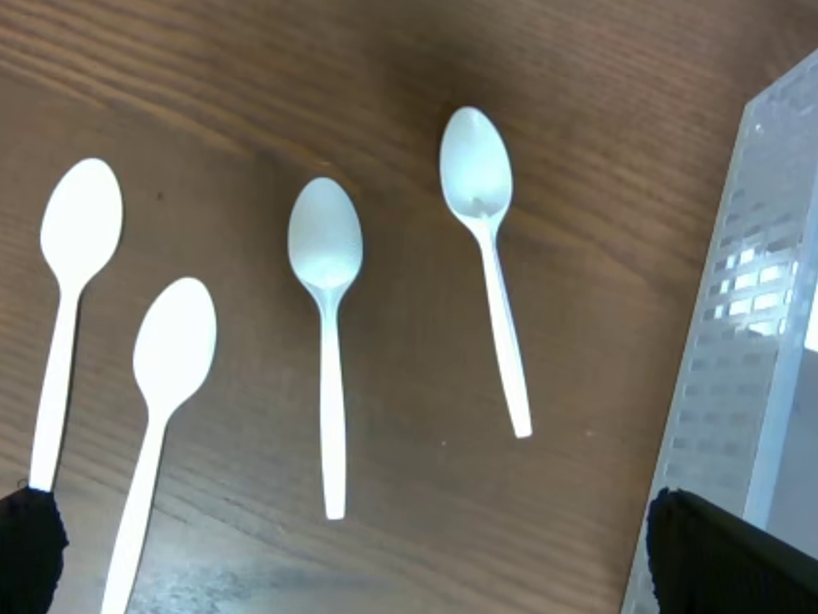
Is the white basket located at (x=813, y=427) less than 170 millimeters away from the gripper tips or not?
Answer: no
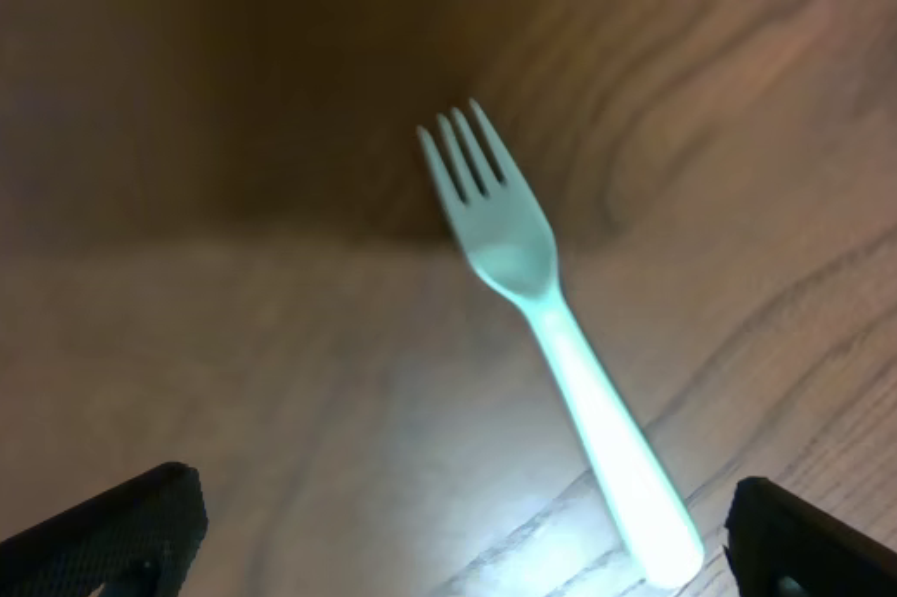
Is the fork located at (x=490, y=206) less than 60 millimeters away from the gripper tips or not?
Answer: no
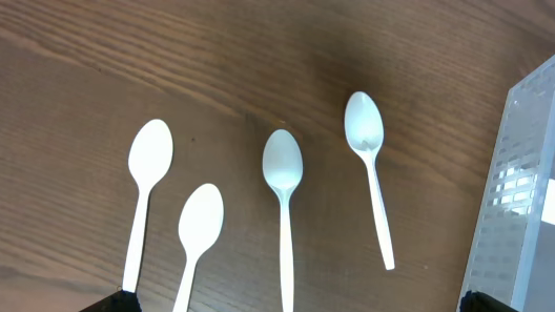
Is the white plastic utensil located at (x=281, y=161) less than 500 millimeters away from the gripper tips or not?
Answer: yes
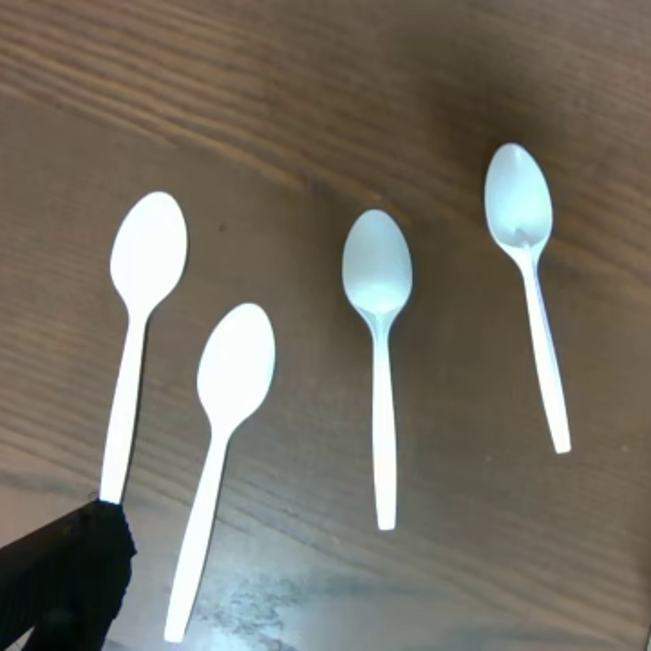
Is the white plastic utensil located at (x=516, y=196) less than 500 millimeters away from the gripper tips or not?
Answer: yes
